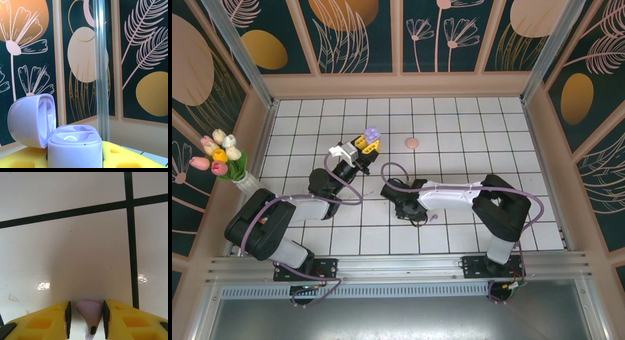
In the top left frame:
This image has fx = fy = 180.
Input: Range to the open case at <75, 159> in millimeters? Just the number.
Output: 61
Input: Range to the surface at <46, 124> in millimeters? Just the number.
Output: 76
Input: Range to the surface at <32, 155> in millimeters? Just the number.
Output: 76
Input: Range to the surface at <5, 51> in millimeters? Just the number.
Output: 541
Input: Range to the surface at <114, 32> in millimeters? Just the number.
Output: 849
